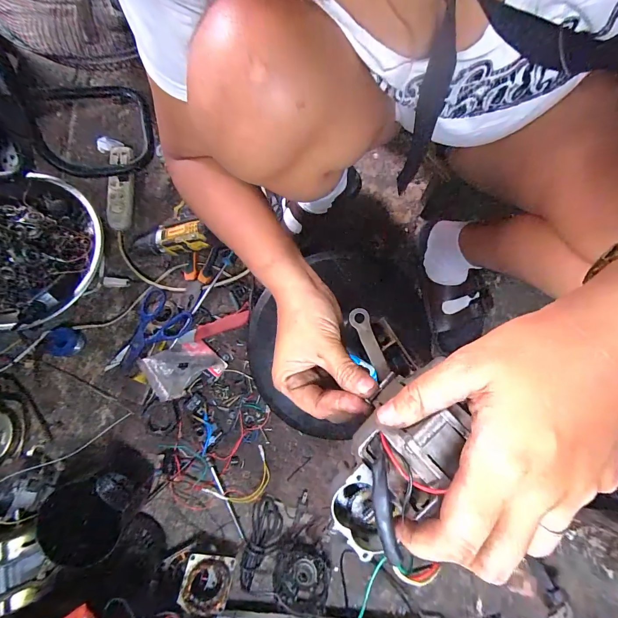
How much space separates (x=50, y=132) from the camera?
26.61 inches

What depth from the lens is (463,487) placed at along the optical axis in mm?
151

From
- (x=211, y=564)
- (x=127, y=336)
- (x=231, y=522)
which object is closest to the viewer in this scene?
(x=211, y=564)

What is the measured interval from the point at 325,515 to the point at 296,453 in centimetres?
11.7

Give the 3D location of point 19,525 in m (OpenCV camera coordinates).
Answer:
(-0.462, 0.346, 0.533)

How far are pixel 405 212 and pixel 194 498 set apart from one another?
2.231 ft

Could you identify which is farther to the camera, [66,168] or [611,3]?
[66,168]

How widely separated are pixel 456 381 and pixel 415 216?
58.2 cm

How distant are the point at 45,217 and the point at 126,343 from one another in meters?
0.271

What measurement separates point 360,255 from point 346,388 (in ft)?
1.616

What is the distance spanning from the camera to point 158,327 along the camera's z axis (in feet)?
2.047

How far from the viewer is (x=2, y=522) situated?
1.684 feet

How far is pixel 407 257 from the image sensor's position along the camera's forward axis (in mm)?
679

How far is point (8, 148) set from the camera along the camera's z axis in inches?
27.35

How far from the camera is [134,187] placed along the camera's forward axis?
685mm

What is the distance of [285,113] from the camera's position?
0.695ft

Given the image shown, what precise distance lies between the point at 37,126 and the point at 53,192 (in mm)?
132

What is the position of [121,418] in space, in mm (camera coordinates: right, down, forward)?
(-346, 202, 616)

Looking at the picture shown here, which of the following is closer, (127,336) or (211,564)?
(211,564)

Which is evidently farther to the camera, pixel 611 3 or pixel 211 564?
pixel 211 564

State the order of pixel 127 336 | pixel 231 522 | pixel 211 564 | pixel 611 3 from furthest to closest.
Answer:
pixel 127 336 > pixel 231 522 > pixel 211 564 > pixel 611 3

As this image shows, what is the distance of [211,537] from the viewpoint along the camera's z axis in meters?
0.584

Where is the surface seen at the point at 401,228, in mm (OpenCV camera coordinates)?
(192, -167, 690)
